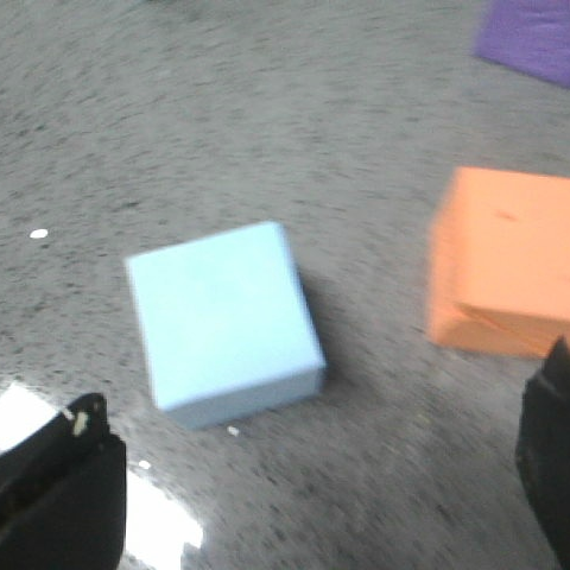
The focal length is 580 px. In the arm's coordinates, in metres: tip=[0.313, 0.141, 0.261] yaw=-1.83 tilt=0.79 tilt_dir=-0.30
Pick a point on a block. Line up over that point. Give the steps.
Block: at (232, 347)
Where the gripper would land: (308, 491)
Error right in the picture ~ -0.027 m
Error up in the picture ~ 0.044 m
Picture right, in the arm's axes = (cos(yaw), sin(yaw)) = (cos(-1.83), sin(-1.83)) = (-0.256, -0.967)
Picture up, in the arm's axes = (-sin(yaw), cos(yaw)) = (0.967, -0.256)
Move = error right * picture right + error up * picture up = -0.027 * (-0.256, -0.967) + 0.044 * (0.967, -0.256) = (0.049, 0.015) m
New position = tip + move = (0.313, 0.141) + (0.049, 0.015) = (0.362, 0.156) m
Distance to move = sqrt(0.049**2 + 0.015**2) = 0.051 m
Lined up to begin with (within 0.02 m)? 0.051 >= 0.02, so no
